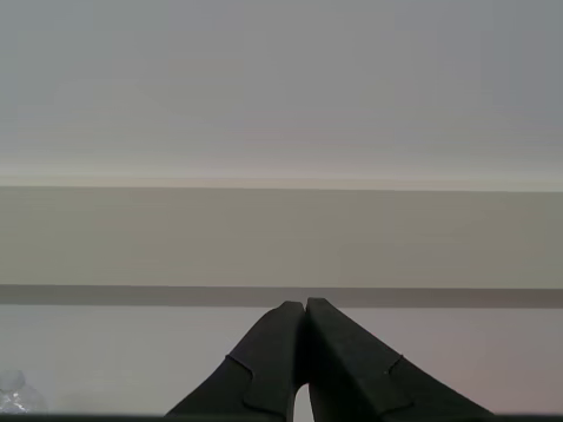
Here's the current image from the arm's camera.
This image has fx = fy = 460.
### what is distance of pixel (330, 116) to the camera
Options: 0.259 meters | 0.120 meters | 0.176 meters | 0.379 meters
0.379 meters

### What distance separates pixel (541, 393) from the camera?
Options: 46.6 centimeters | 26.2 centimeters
46.6 centimeters

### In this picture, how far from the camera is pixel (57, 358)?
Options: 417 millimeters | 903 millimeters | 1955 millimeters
417 millimeters

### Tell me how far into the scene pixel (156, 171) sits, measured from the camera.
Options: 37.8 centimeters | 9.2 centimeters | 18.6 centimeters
37.8 centimeters

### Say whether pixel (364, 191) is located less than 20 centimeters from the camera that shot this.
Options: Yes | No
No

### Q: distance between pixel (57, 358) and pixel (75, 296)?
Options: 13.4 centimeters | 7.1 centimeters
7.1 centimeters

